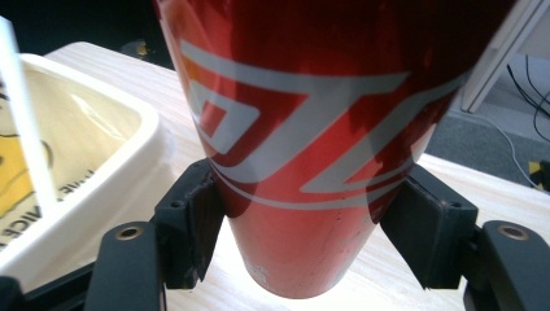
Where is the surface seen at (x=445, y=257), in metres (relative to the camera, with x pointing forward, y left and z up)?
(0.071, -0.043, -0.026)

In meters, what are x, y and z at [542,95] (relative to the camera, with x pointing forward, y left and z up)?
(1.463, -1.399, 0.314)

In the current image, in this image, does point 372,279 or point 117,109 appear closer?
point 117,109

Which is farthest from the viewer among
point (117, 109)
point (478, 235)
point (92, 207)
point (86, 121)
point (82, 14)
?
point (82, 14)

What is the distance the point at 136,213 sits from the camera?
0.570ft

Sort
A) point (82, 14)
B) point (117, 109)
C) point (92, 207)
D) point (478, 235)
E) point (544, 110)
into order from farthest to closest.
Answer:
point (544, 110) → point (82, 14) → point (117, 109) → point (92, 207) → point (478, 235)

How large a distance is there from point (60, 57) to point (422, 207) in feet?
2.057

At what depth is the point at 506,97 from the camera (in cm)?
145.6

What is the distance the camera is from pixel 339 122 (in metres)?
0.046

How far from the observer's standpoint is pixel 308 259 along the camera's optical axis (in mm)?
83

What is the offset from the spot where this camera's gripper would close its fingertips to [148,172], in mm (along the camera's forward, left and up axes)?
(60, 86, -4)

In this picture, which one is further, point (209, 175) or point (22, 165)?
point (22, 165)

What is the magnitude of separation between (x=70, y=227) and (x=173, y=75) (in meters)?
0.375

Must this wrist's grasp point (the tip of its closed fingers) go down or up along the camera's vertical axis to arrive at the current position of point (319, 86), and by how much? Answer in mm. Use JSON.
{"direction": "up", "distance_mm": 17}

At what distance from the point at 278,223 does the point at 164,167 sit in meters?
0.138

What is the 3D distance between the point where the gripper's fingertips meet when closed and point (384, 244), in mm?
203

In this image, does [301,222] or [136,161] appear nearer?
[301,222]

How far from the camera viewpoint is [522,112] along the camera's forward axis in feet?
4.544

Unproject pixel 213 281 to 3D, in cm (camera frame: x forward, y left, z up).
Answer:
(24.9, 5.4, -11.2)

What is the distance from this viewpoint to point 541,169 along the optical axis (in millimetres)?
1151

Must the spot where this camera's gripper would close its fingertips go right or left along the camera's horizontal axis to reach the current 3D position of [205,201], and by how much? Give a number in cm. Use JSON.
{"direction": "left", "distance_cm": 2.8}

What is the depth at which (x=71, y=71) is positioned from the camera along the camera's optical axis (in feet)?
0.661

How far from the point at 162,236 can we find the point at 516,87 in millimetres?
2006

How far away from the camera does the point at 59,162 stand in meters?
0.266

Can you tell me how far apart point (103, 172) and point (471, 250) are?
15.6cm

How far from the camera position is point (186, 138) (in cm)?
36.8

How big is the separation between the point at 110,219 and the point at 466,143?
1.444 m
